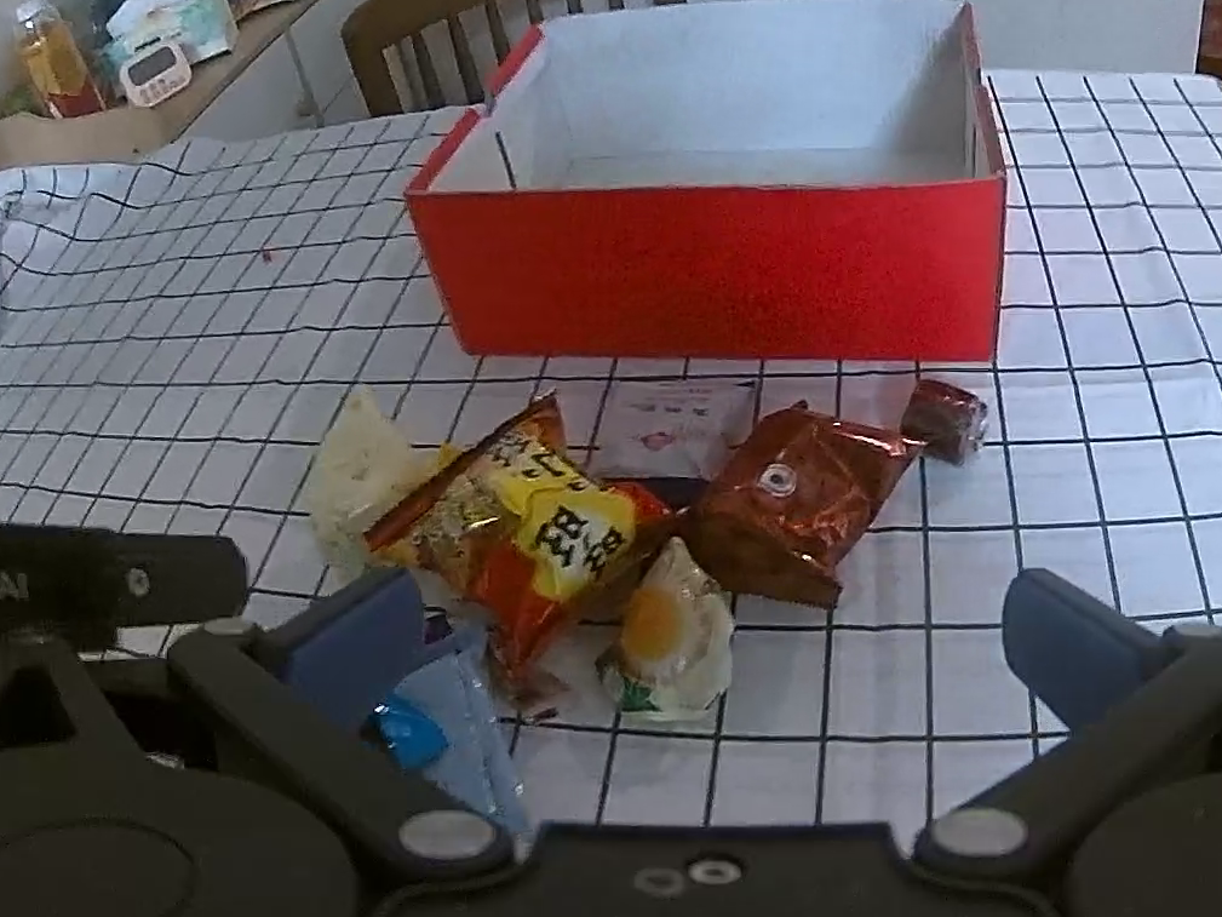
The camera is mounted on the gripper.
(1) Splitting the image down the middle, would the left piece hold less or more of the copper-brown foil packet seen at <799, 493> than the right piece?
Solution: Less
(2) If this photo were printed on thin paper and viewed from the front, which side would the red box seen at <854, 121> be on, left or right?
Solution: Right
(3) Claim one: the copper-brown foil packet seen at <799, 493> is longer than the red box seen at <854, 121>. Claim two: the copper-brown foil packet seen at <799, 493> is shorter than the red box seen at <854, 121>. Which one can be rejected, claim one or claim two?
Solution: Claim one
(4) Claim one: the copper-brown foil packet seen at <799, 493> is longer than the red box seen at <854, 121>. Claim two: the copper-brown foil packet seen at <799, 493> is shorter than the red box seen at <854, 121>. Which one can be accepted, claim one or claim two?
Solution: Claim two
